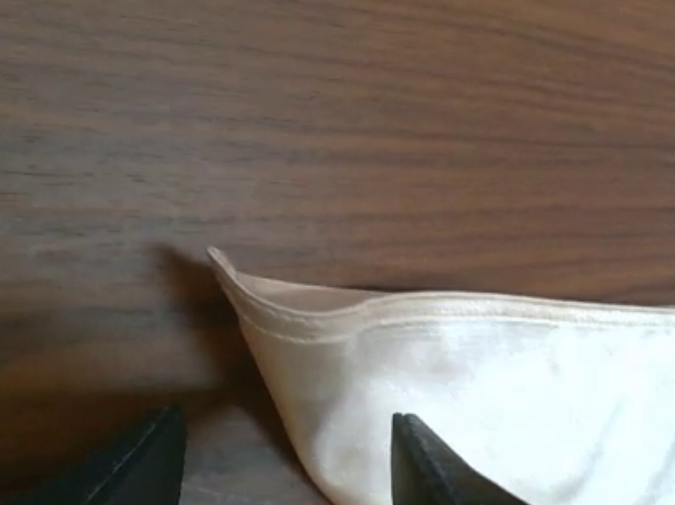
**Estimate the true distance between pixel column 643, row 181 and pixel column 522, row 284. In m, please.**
0.066 metres.

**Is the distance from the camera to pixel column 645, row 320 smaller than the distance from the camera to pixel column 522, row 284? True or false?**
False.

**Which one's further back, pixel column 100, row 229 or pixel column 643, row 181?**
Pixel column 643, row 181.

